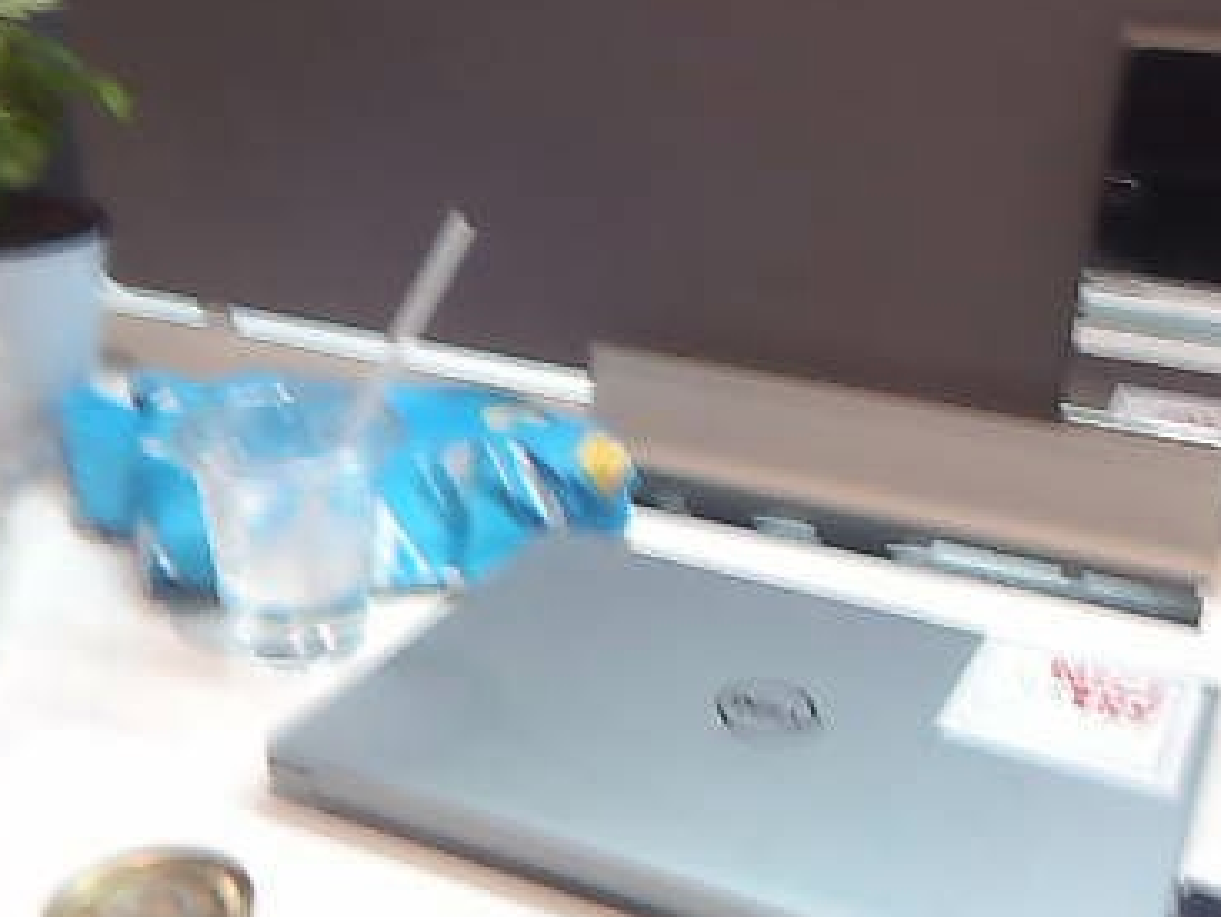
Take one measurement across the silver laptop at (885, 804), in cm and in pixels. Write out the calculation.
Physical size ~ 31.4 cm
Edges: (369, 676), (1171, 876)
Size in the image = sqrt((1171 - 369)**2 + (876 - 676)**2) = 827 px
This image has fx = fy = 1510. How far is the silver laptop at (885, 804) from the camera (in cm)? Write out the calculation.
Distance = focal length * physical size / size in the image = 1510 * 31.4 / 827 = 57.3 cm
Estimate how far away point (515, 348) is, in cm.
99.6
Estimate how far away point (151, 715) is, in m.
0.62
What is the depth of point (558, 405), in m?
0.94
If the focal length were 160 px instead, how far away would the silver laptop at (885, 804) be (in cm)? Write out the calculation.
Distance = focal length * physical size / size in the image = 160 * 31.4 / 827 = 6.1 cm
